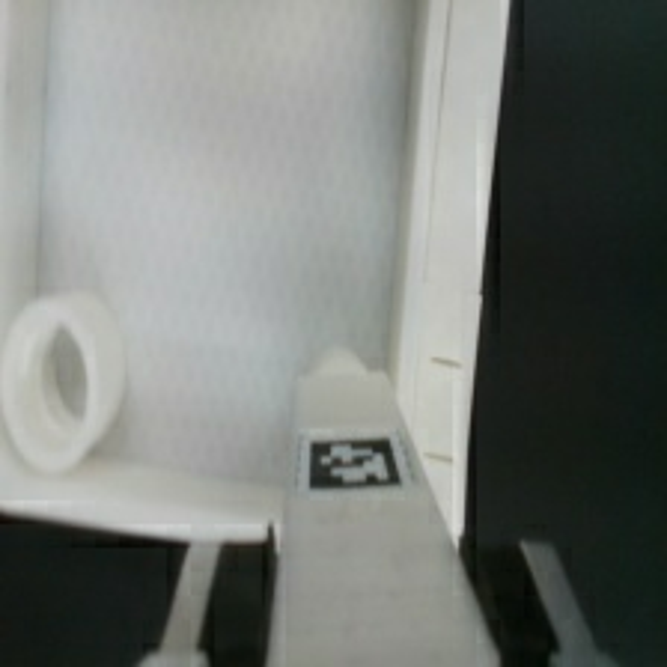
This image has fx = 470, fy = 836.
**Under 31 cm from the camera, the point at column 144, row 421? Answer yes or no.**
yes

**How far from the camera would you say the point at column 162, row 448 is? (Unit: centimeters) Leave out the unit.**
19.0

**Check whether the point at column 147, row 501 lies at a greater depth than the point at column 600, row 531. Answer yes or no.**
no

